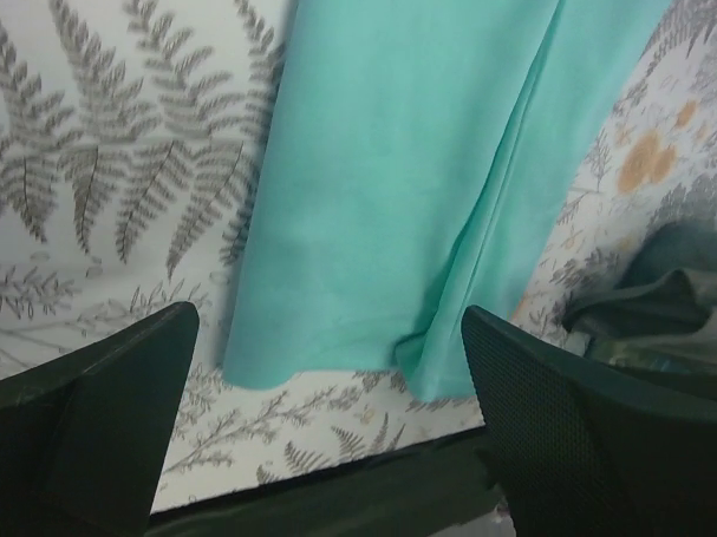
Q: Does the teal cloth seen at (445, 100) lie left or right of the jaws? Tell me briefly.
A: The answer is right.
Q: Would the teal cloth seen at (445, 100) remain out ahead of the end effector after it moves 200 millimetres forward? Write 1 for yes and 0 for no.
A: 0
